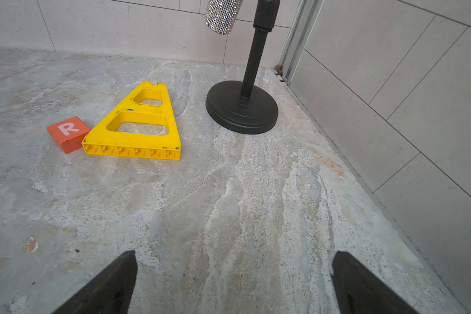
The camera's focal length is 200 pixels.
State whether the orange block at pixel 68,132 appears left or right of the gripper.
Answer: left
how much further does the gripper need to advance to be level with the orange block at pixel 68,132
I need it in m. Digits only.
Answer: 0.13
